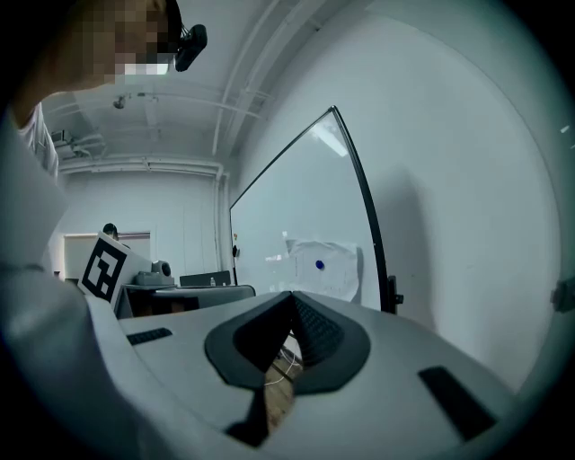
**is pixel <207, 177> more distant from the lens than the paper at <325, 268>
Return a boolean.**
True

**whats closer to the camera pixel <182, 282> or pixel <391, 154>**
Pixel <391, 154>

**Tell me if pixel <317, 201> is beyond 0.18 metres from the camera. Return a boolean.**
True

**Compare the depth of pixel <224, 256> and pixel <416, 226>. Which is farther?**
Pixel <224, 256>

